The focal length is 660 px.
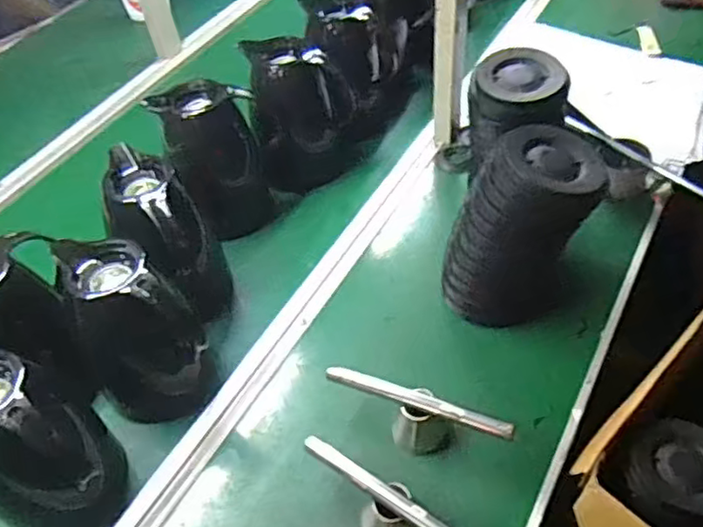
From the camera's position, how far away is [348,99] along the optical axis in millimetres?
957

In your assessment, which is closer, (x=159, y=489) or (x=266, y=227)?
(x=159, y=489)

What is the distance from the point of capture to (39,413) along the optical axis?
0.576 meters

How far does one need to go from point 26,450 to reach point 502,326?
0.524m

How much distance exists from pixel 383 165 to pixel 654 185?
0.397 m

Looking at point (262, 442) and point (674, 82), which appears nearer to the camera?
point (262, 442)

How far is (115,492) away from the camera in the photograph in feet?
2.298

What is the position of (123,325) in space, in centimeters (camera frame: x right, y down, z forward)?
(-23.0, 6.2, 66.8)

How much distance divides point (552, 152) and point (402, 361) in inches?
11.61

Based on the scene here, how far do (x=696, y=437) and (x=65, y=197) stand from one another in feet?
3.190

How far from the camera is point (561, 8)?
50.57 inches

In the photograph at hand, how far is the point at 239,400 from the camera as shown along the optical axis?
2.505 ft

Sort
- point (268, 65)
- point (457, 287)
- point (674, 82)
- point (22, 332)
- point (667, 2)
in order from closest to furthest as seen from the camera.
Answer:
point (22, 332) → point (457, 287) → point (268, 65) → point (674, 82) → point (667, 2)

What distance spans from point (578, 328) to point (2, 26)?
146.2 centimetres

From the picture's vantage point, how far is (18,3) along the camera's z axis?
5.341ft

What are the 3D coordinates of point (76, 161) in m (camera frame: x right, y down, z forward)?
(-0.456, -0.169, 1.105)

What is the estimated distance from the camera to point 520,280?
76.5 cm

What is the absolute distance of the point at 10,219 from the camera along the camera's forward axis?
41.02 inches

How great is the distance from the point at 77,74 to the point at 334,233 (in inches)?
24.79

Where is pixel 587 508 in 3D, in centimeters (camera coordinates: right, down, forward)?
(23.9, 24.7, 65.7)

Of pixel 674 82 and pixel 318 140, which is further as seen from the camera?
pixel 674 82

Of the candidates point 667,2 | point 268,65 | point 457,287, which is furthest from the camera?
point 667,2

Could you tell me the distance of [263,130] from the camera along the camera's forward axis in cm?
90.3
